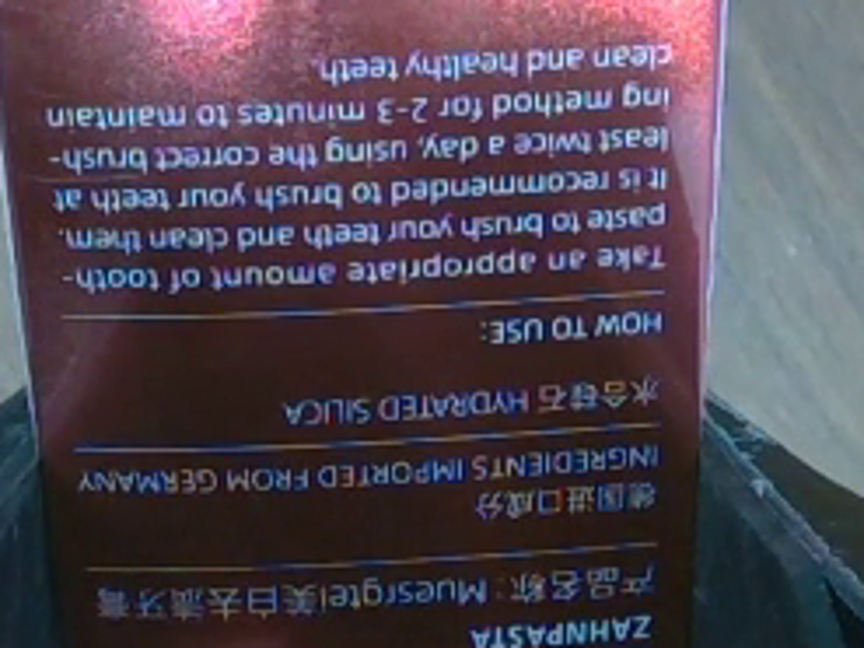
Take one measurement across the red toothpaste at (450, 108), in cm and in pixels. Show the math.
Real size ≈ 5.3 cm
Opposite edges: (1, 108), (715, 108)
Size in the image = 715 - 1 = 714 px
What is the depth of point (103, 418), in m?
0.11
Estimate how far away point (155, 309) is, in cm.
10.6
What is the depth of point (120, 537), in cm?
11.1
